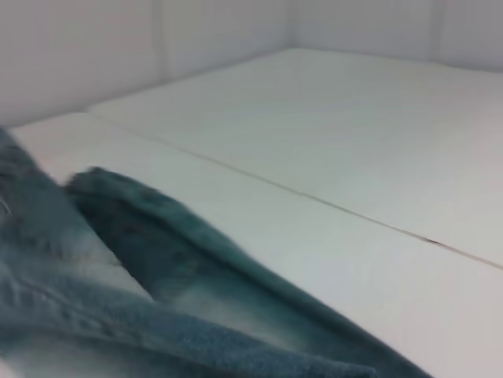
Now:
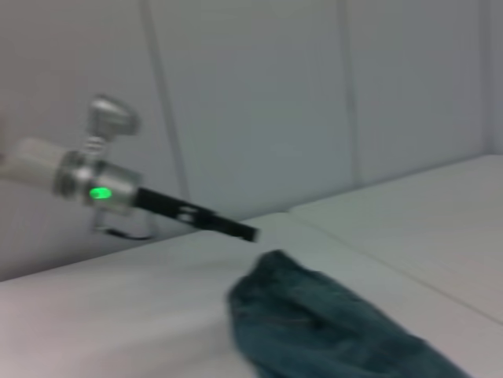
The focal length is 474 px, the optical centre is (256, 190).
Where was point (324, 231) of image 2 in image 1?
[123, 129]
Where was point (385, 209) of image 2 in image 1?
[189, 104]
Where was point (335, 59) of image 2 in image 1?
out of view
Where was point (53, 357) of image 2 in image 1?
out of view
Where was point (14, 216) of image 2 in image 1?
out of view
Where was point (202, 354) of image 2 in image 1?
out of view
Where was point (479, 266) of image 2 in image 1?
[271, 145]
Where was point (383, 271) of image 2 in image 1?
[182, 159]
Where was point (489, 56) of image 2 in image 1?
out of view
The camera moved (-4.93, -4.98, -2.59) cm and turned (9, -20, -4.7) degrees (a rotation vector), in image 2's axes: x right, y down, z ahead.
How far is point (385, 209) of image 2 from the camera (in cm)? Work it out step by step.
In image 1: (189, 104)
Lens distortion: small
Without the rotation = (189, 104) rotated by (-9, 20, 4.7) degrees = (361, 181)
Shift in y = 181 - 209 = -28 px
Pixels from centre = 181 - 190 = -9 px
Depth = (focal length · move down - pixels from centre · move ahead) / shift = (474 · (-4.98) - (-9) · (-2.59)) / (-28) = (-2360.52 - 23.31) / (-28) = -2383.83 / (-28) = 85.1 cm
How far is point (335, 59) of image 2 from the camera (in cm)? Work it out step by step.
In image 1: out of view, so can't triangulate
Depth by eye ≈ 87.4 cm
